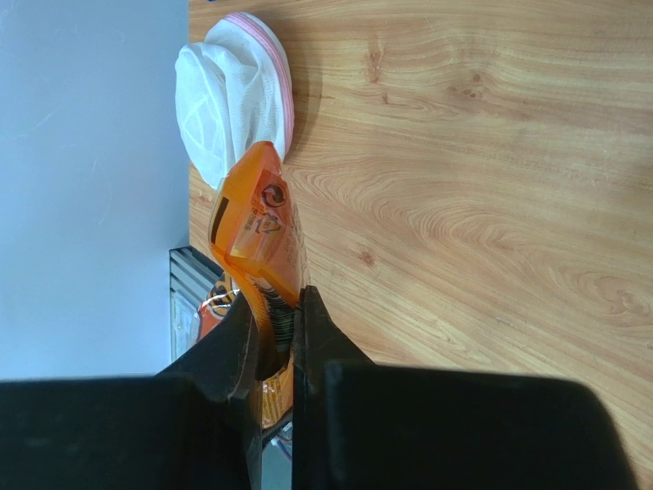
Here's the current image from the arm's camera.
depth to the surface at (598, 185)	28.0 cm
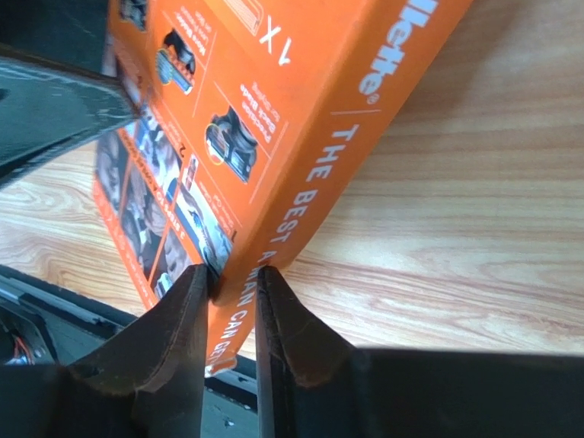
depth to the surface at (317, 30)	8.8 cm
